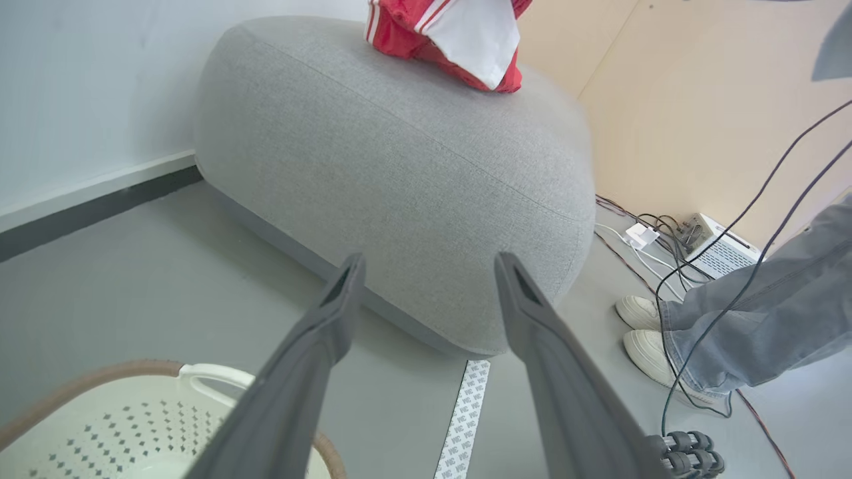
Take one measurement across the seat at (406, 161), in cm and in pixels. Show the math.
Real size: about 53.8 cm
Edge pixels: (217, 42), (580, 271)
Size in the image = sqrt((580 - 217)^2 + (271 - 42)^2) = 429 px
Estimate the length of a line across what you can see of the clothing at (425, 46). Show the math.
Real size: about 18.9 cm
Edge pixels: (372, 46), (517, 46)
Size in the image = 517 - 372 = 145 px
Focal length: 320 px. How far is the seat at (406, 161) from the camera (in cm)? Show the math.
Depth = focal length * real size / size in the image = 320 * 53.8 / 429 = 40.1 cm
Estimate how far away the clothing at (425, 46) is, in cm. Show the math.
Depth = focal length * real size / size in the image = 320 * 18.9 / 145 = 41.7 cm
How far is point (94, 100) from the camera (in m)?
0.38
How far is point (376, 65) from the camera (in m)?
0.41
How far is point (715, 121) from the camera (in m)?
1.17
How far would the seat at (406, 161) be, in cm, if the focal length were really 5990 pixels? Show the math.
Depth = focal length * real size / size in the image = 5990 * 53.8 / 429 = 751.2 cm
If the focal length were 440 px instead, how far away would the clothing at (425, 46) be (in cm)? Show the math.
Depth = focal length * real size / size in the image = 440 * 18.9 / 145 = 57.4 cm
